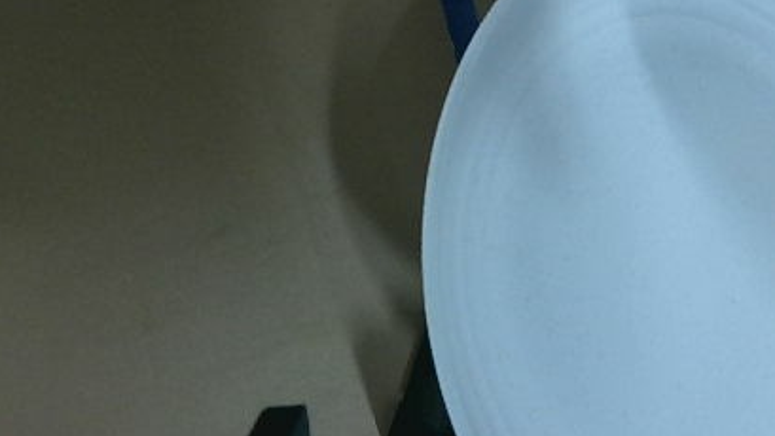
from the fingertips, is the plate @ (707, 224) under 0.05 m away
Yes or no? No
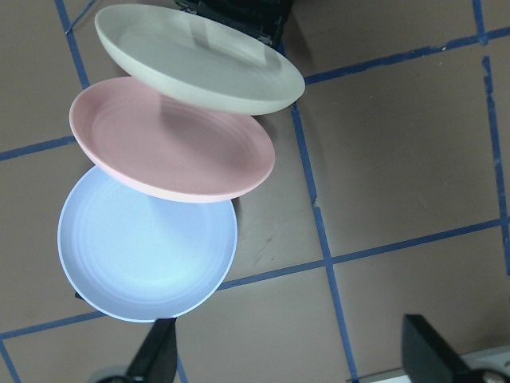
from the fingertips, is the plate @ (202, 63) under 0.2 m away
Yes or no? No
